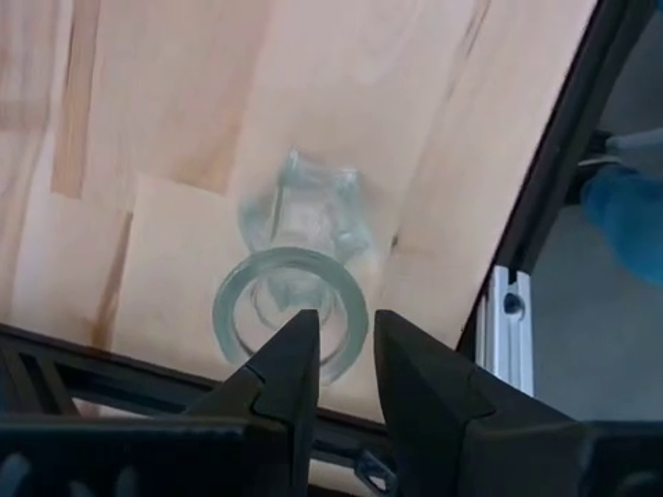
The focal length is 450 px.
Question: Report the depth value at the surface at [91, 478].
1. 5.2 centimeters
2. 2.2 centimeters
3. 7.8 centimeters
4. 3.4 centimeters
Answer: 4. 3.4 centimeters

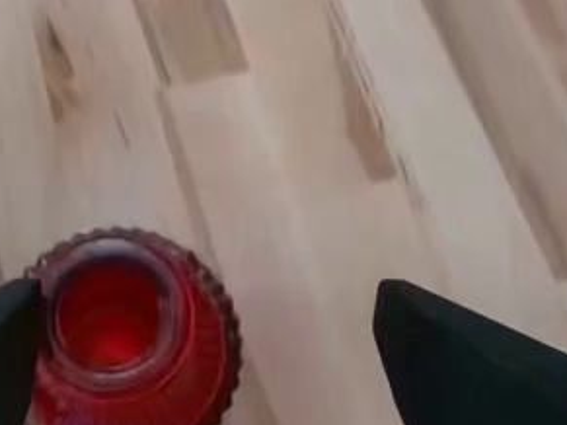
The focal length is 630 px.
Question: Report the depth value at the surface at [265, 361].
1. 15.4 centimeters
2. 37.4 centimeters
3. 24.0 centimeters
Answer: 3. 24.0 centimeters

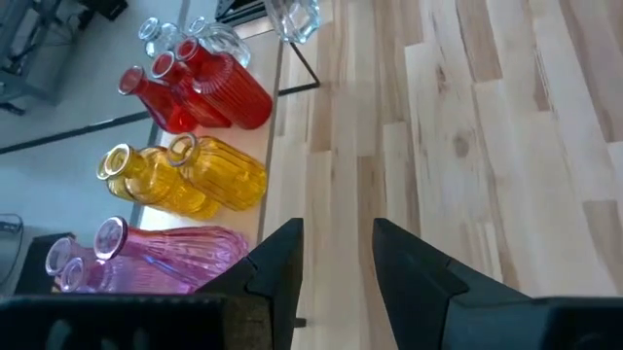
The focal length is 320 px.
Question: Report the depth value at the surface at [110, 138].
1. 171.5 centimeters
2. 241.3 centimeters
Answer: 2. 241.3 centimeters

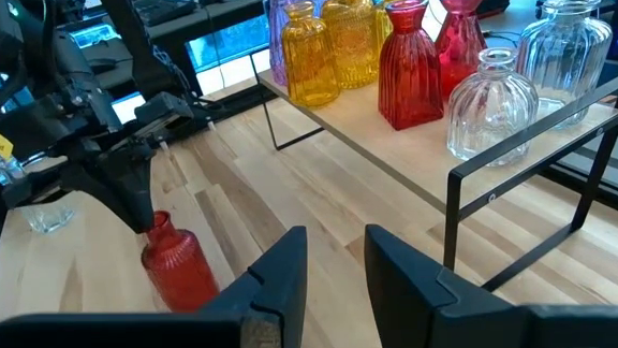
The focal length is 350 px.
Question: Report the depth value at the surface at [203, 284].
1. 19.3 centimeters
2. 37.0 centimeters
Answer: 2. 37.0 centimeters

